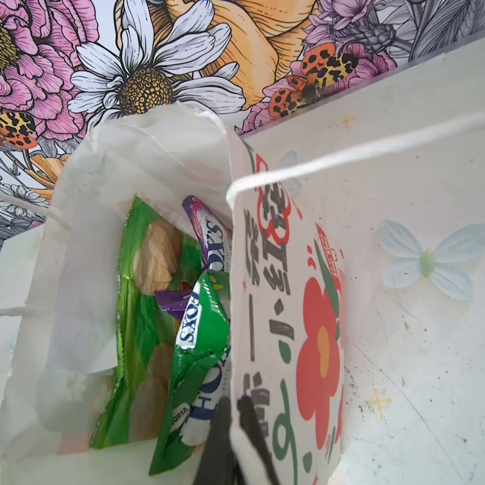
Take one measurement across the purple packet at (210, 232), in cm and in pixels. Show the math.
Real size ≈ 2.8 cm
Edges: (197, 237), (226, 227)
Size in pixels = √((226 - 197)² + (237 - 227)²) = 31 px
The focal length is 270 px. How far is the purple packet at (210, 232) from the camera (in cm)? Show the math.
Distance from the camera = focal length × real size / size in pixels = 270 × 2.8 / 31 = 24.4 cm
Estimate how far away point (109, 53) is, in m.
0.401
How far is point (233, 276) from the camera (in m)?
0.094
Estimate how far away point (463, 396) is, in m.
0.258
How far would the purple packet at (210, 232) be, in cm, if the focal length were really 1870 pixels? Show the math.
Distance from the camera = focal length × real size / size in pixels = 1870 × 2.8 / 31 = 168.9 cm
